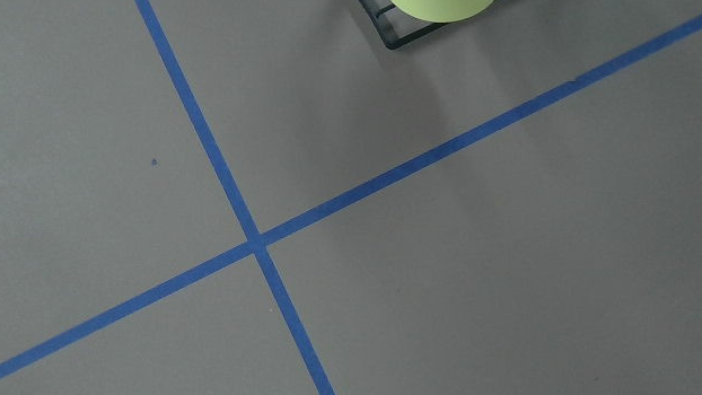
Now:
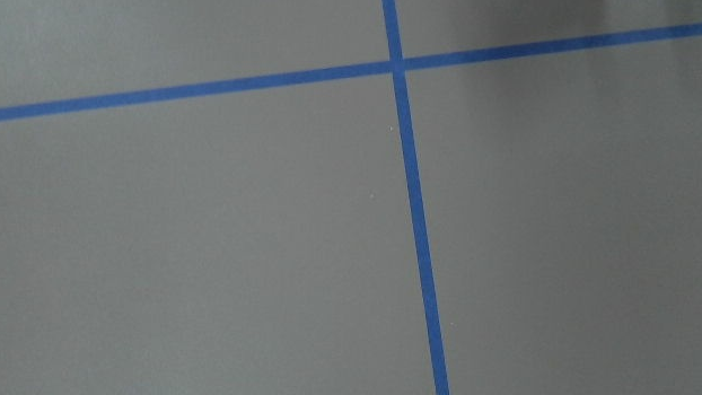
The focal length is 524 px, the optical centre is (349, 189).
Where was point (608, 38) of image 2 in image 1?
[457, 142]
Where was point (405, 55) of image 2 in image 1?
[262, 230]
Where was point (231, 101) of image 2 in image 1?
[103, 337]
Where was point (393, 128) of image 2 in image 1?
[272, 308]
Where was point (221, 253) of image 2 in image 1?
out of view
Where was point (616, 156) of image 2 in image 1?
[507, 258]
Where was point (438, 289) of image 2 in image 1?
out of view
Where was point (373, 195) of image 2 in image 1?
[274, 386]
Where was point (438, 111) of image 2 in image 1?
[312, 275]
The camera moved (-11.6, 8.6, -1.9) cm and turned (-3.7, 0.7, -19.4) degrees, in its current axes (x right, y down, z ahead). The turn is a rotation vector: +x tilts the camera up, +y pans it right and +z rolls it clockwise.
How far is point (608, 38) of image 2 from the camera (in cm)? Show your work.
In image 1: (457, 142)
Lens distortion: small
With the camera's turn undone = (457, 142) rotated by (3.7, -0.7, 19.4) degrees = (466, 146)
Disparity in x = 466 − 608 = -142 px
Pixels from centre = 466 − 349 = 117 px
Depth = (focal length × move right − pixels from centre × move ahead) ÷ disparity = (524 × (-11.6) − 117 × (-1.9)) ÷ (-142) = (-6078.4 − (-222.3)) ÷ (-142) = -5856.1 ÷ (-142) = 41.2 cm
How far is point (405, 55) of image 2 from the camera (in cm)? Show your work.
In image 1: (262, 230)
Lens distortion: small
With the camera's turn undone = (262, 230) rotated by (3.7, -0.7, 19.4) degrees = (253, 164)
Disparity in x = 253 − 405 = -152 px
Pixels from centre = 253 − 349 = -96 px
Depth = (focal length × move right − pixels from centre × move ahead) ÷ disparity = (524 × (-11.6) − (-96) × (-1.9)) ÷ (-152) = (-6078.4 − 182.4) ÷ (-152) = -6260.8 ÷ (-152) = 41.2 cm
